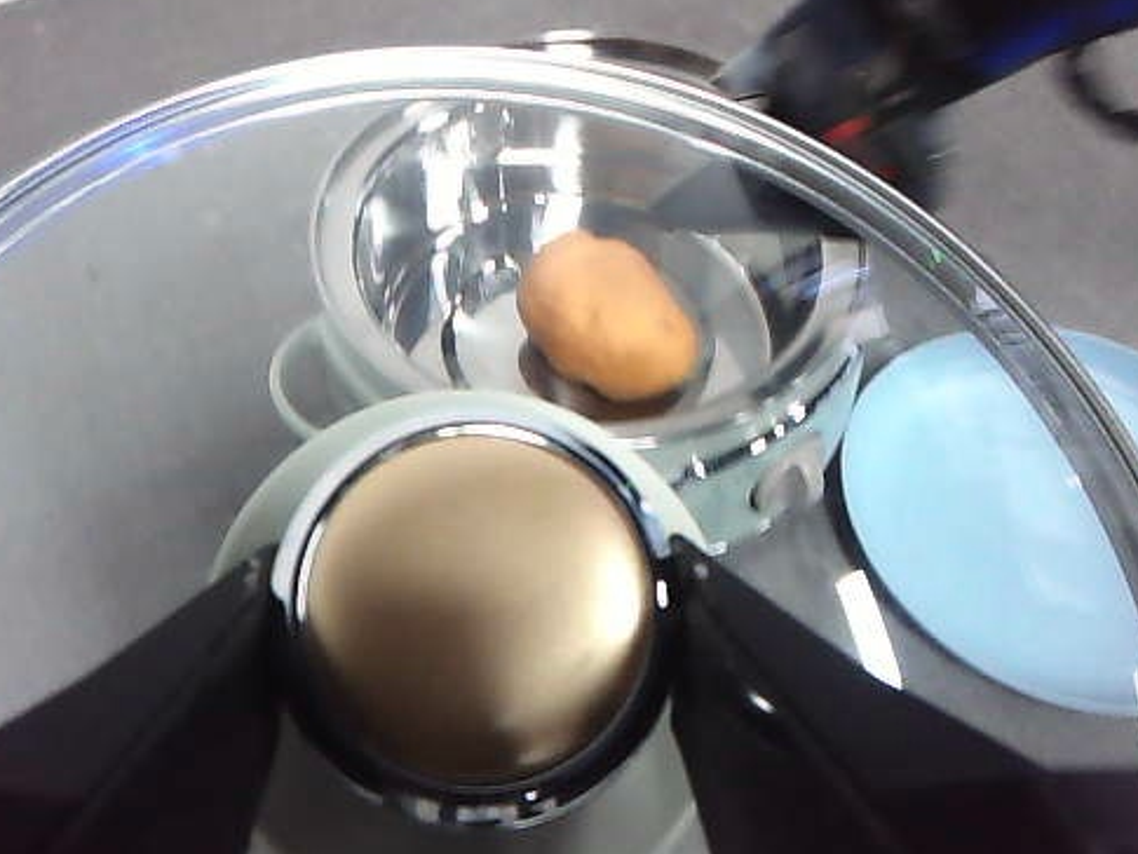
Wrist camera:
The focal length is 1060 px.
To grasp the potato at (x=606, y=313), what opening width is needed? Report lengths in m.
0.084
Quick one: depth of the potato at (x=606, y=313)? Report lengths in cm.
43.7
